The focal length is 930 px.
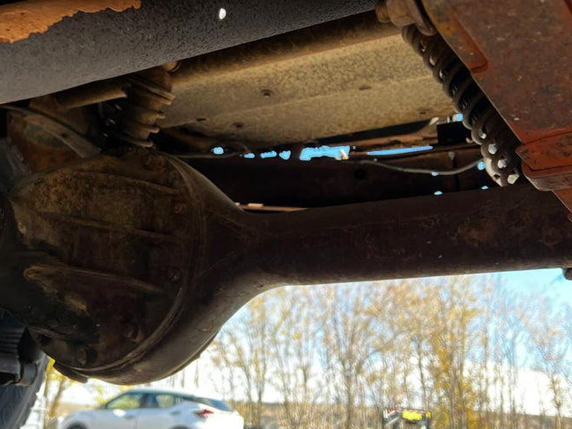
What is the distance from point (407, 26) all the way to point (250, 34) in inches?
15.8

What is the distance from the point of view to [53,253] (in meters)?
2.14

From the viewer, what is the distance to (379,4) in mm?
1301

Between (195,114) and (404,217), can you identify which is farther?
(195,114)

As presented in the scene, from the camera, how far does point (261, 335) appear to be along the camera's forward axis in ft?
120

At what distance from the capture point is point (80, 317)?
2229 mm

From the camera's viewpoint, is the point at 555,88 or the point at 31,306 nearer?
the point at 555,88

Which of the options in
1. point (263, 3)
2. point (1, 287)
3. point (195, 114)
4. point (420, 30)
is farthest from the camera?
point (195, 114)

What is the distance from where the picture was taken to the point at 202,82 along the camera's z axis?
2.37m

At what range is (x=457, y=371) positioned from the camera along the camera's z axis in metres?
33.8

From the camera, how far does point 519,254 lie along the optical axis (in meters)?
2.10

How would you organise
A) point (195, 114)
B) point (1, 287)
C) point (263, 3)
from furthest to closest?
point (195, 114) → point (1, 287) → point (263, 3)

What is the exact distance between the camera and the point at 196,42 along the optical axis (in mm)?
1557

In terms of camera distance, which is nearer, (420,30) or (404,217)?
(420,30)

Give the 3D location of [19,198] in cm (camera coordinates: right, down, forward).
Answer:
(-62, -3, 212)

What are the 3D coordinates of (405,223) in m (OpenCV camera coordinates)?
(0.27, 0.02, 2.21)

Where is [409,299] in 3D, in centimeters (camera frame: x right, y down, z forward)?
(450, 313, 3583)

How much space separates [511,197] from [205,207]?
714 mm

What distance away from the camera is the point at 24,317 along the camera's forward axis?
2209 millimetres

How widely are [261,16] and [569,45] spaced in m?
0.60

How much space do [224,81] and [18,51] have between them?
123 centimetres

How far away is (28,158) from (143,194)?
336 mm

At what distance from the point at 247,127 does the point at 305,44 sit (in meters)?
0.82
